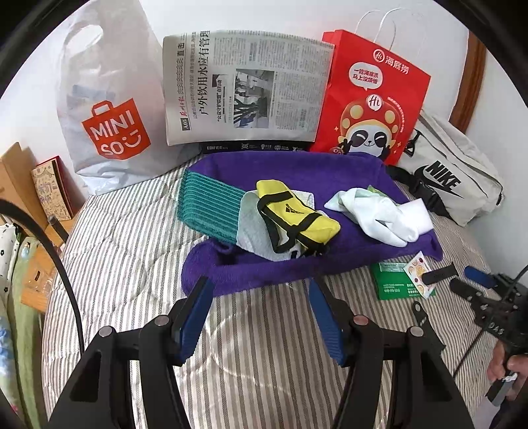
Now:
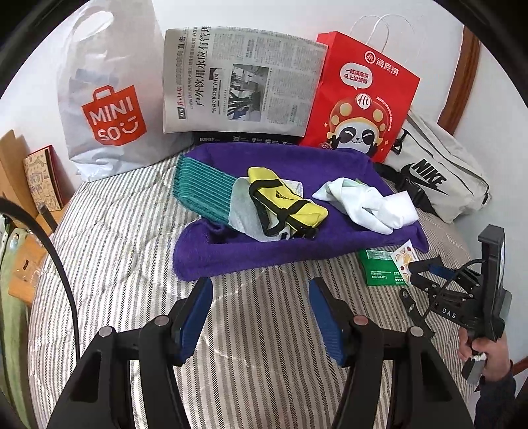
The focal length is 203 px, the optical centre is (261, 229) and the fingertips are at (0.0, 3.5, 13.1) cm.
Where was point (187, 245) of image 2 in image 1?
[195, 266]
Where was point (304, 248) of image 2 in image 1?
[315, 266]
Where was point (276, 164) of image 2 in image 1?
[286, 173]
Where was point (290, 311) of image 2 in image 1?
[301, 331]
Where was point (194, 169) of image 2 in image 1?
[199, 186]
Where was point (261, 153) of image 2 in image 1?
[270, 162]
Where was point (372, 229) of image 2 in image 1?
[385, 242]
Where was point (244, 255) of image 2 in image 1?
[253, 275]
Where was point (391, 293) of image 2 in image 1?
[403, 306]
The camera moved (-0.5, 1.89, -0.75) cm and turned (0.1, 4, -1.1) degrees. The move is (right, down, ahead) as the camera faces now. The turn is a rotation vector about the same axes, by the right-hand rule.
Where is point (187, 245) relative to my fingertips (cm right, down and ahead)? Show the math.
Same point in image 1: (195, 266)
Lens distortion: small
Corrected for the turn = (195, 266) rotated by (-0.1, -4, 1.1) degrees = (178, 266)
Disparity in y = 266 - 245 = 21 px
Pixels from centre = 266 - 229 = 37 px
Depth = (focal length · move down - pixels from centre · move ahead) / disparity = (203 · 1.89 - 37 · (-0.75)) / 21 = (383.67 - (-27.75)) / 21 = 411.42 / 21 = 19.6 cm
Right of the camera ≈ -7.4 cm
Down from the camera ≈ 1.6 cm
Offset = (right, down, depth) - fingertips = (-7.4, 1.6, 19.6) - (0.0, 3.5, 13.1) = (-7.4, -1.9, 6.5) cm
Between the fingers? no
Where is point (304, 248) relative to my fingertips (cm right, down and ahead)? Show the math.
Same point in image 1: (315, 266)
Lens distortion: small
Corrected for the turn = (315, 266) rotated by (-0.1, -4, 1.1) degrees = (299, 267)
Disparity in y = 267 - 248 = 19 px
Pixels from centre = 267 - 229 = 38 px
Depth = (focal length · move down - pixels from centre · move ahead) / disparity = (203 · 1.89 - 38 · (-0.75)) / 19 = (383.67 - (-28.5)) / 19 = 412.17 / 19 = 21.7 cm
Right of the camera = (x - centre x) · depth / focal length = (304 - 261) · 21.7 / 203 = 4.6 cm
Down from the camera = (y - centre y) · depth / focal length = (248 - 229) · 21.7 / 203 = 2.0 cm
Offset = (right, down, depth) - fingertips = (4.6, 2.0, 21.7) - (0.0, 3.5, 13.1) = (4.6, -1.5, 8.6) cm
Between the fingers? no
